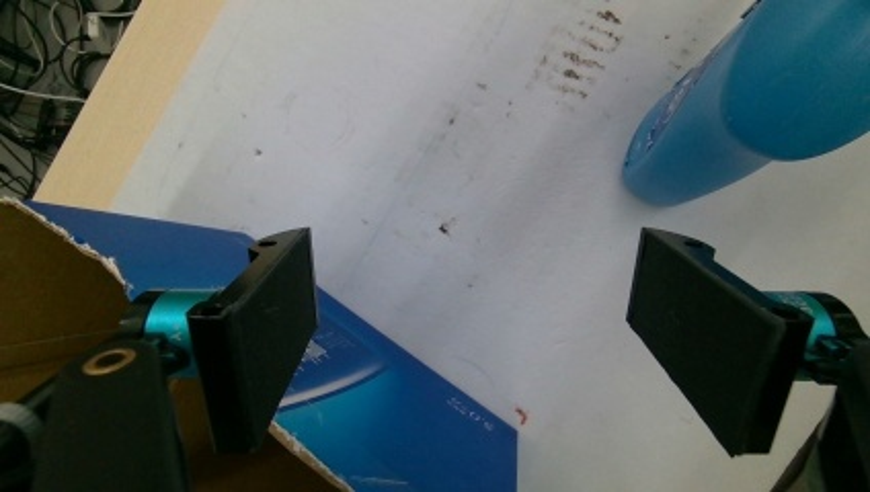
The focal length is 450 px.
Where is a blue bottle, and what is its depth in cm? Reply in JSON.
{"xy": [768, 105], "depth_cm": 13.7}
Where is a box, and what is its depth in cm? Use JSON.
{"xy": [382, 427], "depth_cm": 19.6}
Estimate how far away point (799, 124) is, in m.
0.134
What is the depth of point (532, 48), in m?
0.305
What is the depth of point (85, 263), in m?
0.230
